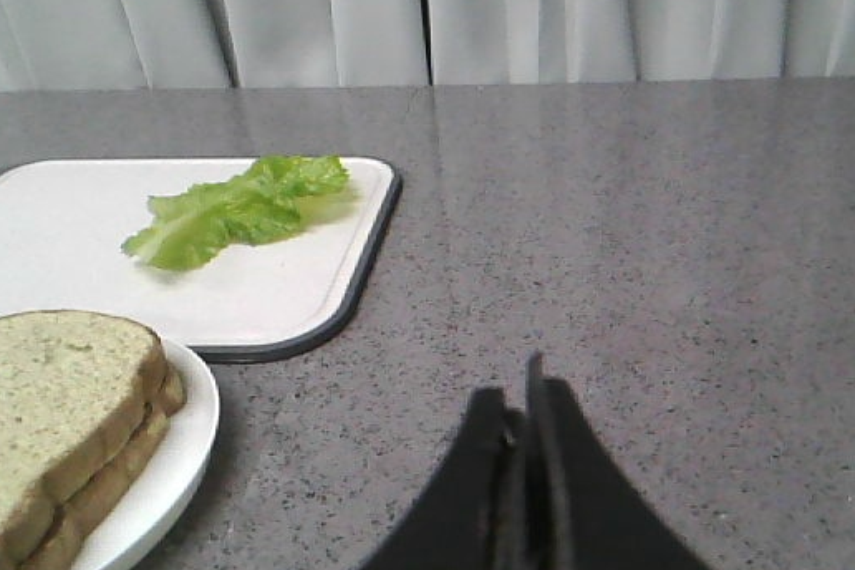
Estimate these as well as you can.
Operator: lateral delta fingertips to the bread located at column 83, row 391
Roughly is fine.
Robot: Left 18 centimetres.
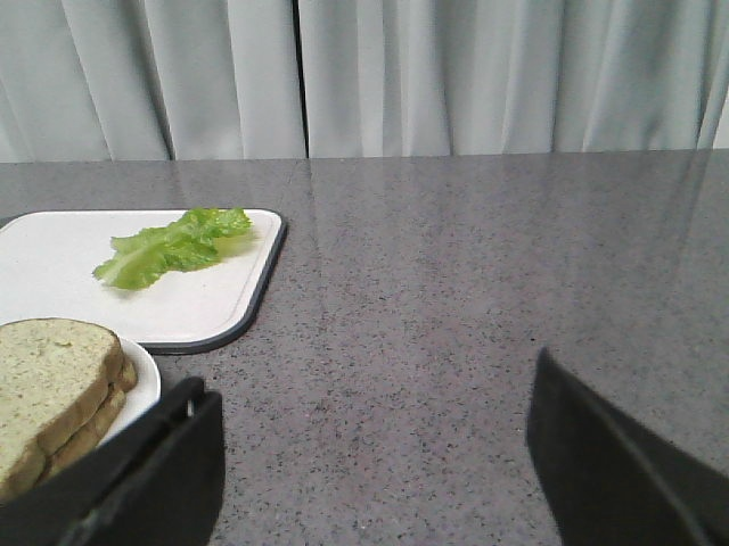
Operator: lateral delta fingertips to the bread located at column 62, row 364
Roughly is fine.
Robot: Left 19 centimetres.
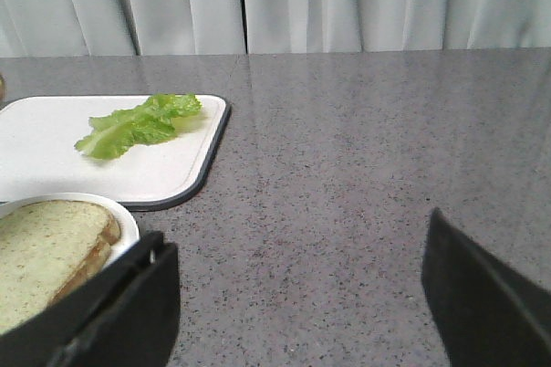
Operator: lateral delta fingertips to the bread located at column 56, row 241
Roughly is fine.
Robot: Left 19 centimetres.
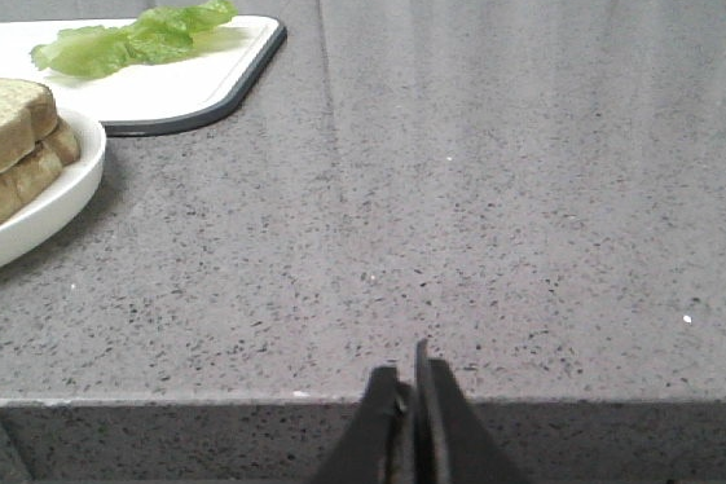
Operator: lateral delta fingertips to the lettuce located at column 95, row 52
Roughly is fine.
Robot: Left 22 centimetres.
